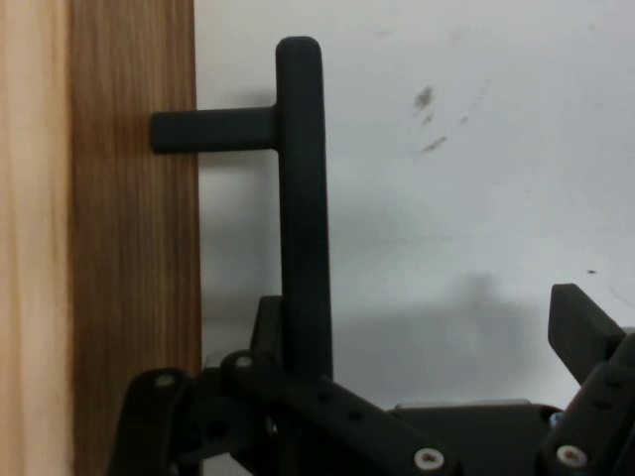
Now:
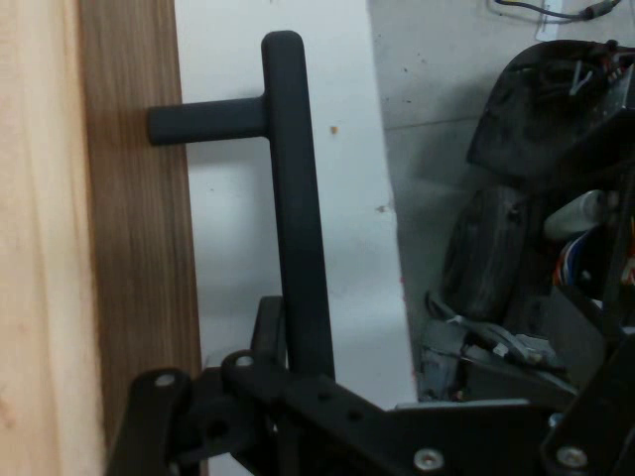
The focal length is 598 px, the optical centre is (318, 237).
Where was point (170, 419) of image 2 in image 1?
on the gripper
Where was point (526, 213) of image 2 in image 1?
out of view
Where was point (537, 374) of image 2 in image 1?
out of view
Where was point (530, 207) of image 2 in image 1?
out of view
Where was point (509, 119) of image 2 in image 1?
out of view
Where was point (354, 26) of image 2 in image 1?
out of view
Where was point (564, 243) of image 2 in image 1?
out of view
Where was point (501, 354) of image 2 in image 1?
out of view
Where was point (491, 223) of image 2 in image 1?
out of view
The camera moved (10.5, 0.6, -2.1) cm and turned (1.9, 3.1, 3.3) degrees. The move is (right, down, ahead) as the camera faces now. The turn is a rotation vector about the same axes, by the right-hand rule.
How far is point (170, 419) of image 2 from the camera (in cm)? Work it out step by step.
In image 1: it moves with the camera, so can't triangulate
Depth by eye: about 11.3 cm
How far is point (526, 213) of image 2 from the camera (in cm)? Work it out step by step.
In image 1: out of view, so can't triangulate
Depth by eye: about 61.5 cm
